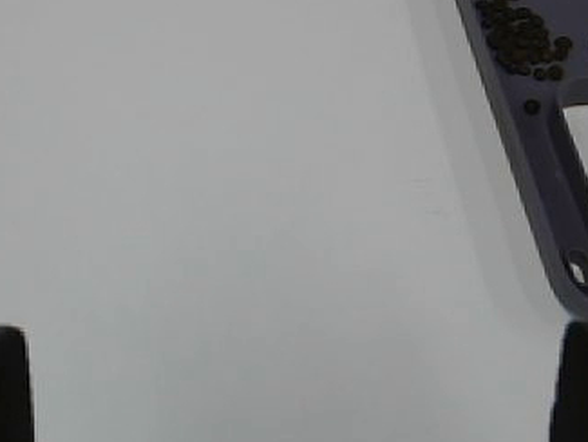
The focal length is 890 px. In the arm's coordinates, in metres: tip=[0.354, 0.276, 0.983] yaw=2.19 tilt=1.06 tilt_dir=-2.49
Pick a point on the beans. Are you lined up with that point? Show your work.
Beans: at (520, 38)
Spot straight below the gripper: below the picture
Error right in the picture ≈ 0.130 m
Error up in the picture ≈ 0.339 m
Picture right, in the arm's axes = (cos(yaw), sin(yaw)) = (cos(2.19), sin(2.19)) = (-0.580, 0.814)
Picture up, in the arm's axes = (-sin(yaw), cos(yaw)) = (-0.814, -0.580)
Move = error right * picture right + error up * picture up = 0.130 * (-0.580, 0.814) + 0.339 * (-0.814, -0.580) = (-0.351, -0.091) m
Goal = tip + move = (0.354, 0.276) + (-0.351, -0.091) = (0.003, 0.185) m
Length of the move = sqrt((-0.351)^2 + (-0.091)^2) = 0.363 m
Lined up (within 0.02 m)? 0.363 >= 0.02, so no
